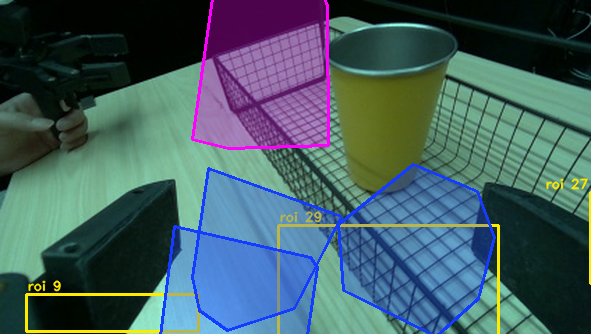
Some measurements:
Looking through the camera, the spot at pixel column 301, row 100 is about 39 cm away.
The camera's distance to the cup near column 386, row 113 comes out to 19 cm.
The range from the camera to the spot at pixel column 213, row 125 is 38 cm.
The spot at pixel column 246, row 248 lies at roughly 24 cm from the camera.
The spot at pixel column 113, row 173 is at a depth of 34 cm.
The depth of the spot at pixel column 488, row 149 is 26 cm.
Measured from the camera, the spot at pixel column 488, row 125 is 30 cm away.
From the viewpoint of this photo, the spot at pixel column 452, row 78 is 24 cm away.
